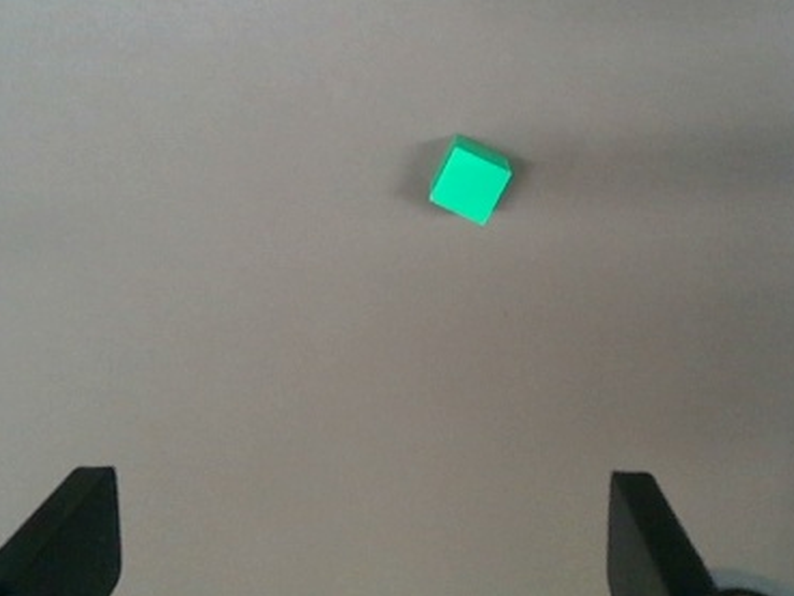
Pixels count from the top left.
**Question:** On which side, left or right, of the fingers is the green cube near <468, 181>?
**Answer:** Right

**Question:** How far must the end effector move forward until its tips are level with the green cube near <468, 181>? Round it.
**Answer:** 0.31 m

